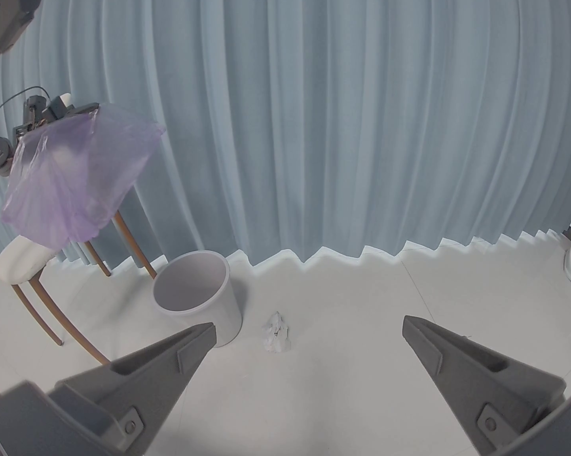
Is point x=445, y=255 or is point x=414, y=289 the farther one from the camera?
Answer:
point x=445, y=255
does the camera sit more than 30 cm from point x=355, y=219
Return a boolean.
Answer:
true
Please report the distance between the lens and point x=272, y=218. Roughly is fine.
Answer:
around 79 cm
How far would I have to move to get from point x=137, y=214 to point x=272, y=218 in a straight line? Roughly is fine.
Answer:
around 58 cm
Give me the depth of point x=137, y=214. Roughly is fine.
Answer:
around 77 cm
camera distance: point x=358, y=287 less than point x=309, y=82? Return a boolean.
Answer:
false
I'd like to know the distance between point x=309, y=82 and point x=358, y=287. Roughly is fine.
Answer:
around 70 cm
